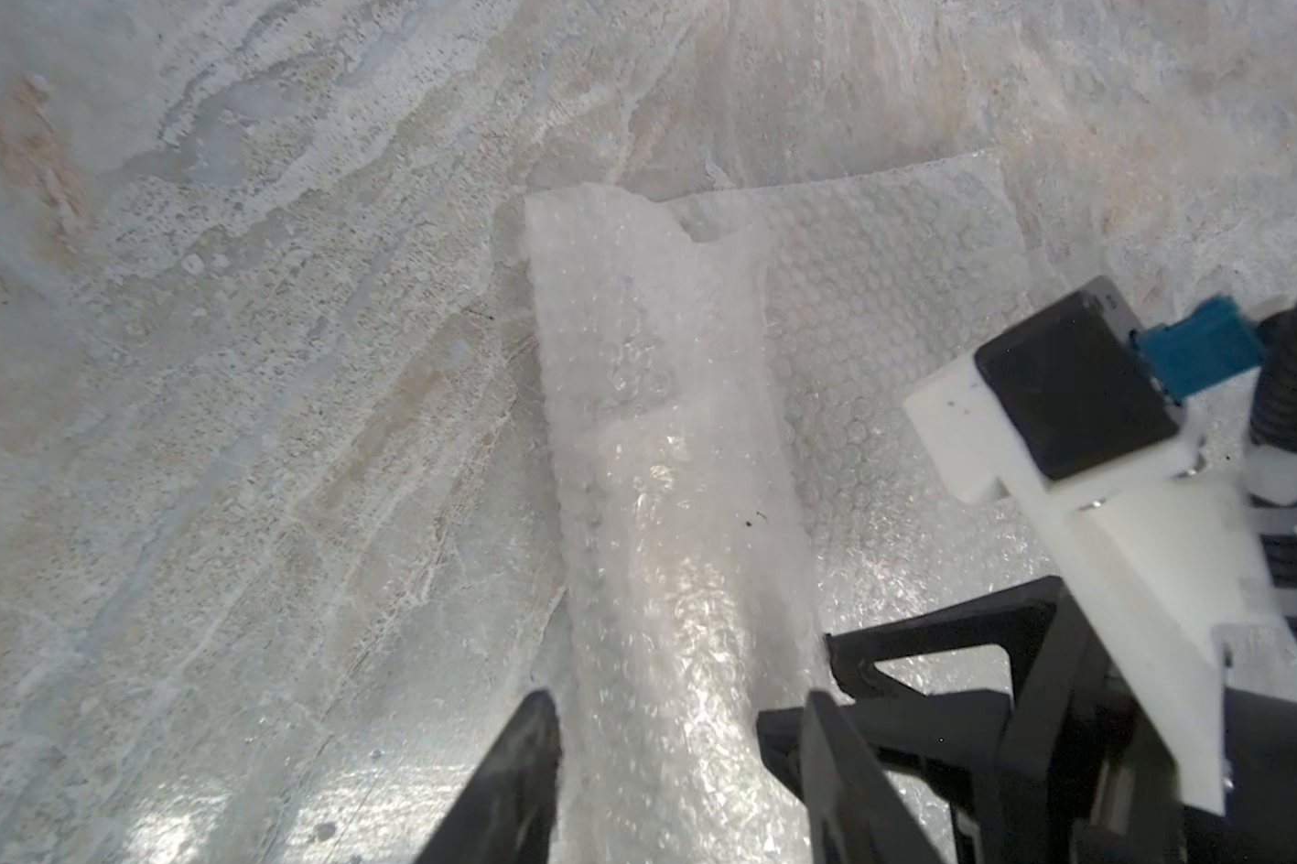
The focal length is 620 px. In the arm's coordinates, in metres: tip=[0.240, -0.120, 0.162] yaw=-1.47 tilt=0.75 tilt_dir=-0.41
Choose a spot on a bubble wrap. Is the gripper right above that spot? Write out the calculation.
Bubble wrap: pixel (862, 253)
Going straight down, the gripper lands at: (516, 574)
Offset right in the image ≈ 0.168 m
Offset up in the image ≈ 0.138 m
Image right, in the arm's axes = (cos(yaw), sin(yaw)) = (cos(-1.47), sin(-1.47)) = (0.101, -0.995)
Image up, in the arm's axes = (-sin(yaw), cos(yaw)) = (0.995, 0.101)
Move = offset right × image right + offset up × image up = 0.168 × (0.101, -0.995) + 0.138 × (0.995, 0.101) = (0.154, -0.153) m
New position = tip + move = (0.240, -0.120) + (0.154, -0.153) = (0.394, -0.273) m
Distance to move = √(0.154² + (-0.153)²) = 0.217 m
Lined up (within 0.02 m)? 0.217 ≥ 0.02, so no
